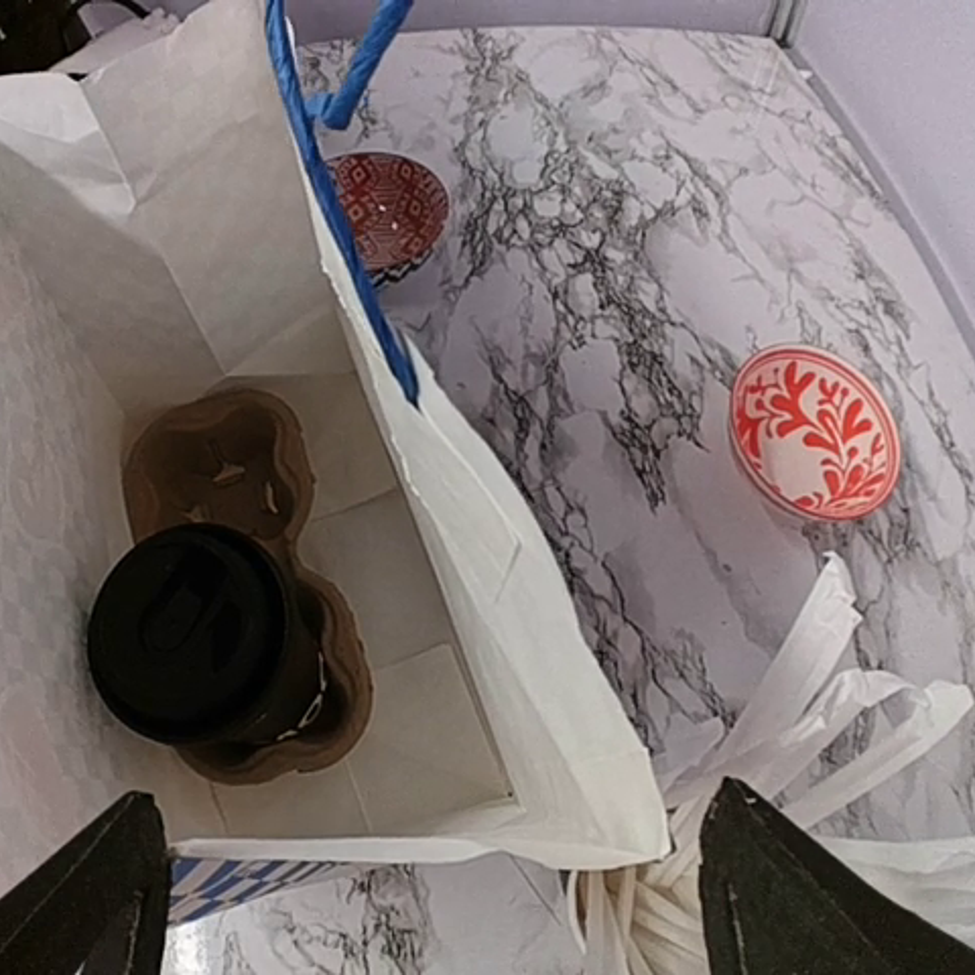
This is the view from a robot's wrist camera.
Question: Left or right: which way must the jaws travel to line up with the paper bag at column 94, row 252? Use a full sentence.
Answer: With respect to the fingers, the paper bag at column 94, row 252 is located on the left.

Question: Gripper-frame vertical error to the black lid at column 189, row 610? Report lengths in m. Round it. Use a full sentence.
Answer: The gripper's vertical error to the black lid at column 189, row 610, expressed in its own frame, is 0.06 m down.

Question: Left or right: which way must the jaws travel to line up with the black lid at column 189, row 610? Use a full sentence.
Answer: With respect to the fingers, the black lid at column 189, row 610 is located on the left.

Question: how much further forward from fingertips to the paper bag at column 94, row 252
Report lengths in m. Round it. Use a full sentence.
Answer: For the fingertips to be even with the paper bag at column 94, row 252, the arm must advance 0.22 m.

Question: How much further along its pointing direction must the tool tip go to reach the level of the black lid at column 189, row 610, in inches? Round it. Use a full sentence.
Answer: The fingertips would draw level with the black lid at column 189, row 610 after a forward move of 6 in.

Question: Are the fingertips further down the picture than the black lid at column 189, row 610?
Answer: Yes.

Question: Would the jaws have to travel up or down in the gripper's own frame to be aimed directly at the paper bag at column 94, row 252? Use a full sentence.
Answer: For pointing at the paper bag at column 94, row 252, the required vertical shift in the gripper frame is up.

